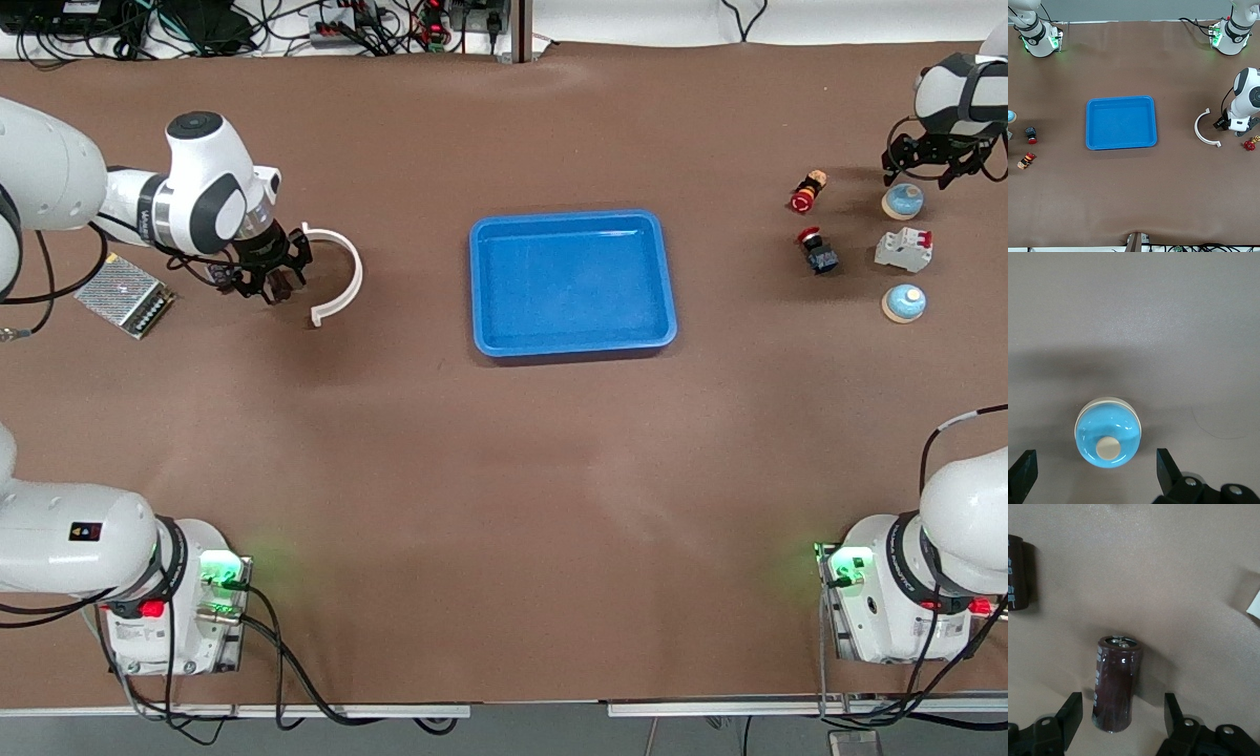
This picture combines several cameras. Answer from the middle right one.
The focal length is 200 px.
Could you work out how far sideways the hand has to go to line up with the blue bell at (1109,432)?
Right 1.1 centimetres.

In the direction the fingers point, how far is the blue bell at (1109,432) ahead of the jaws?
0.7 centimetres.

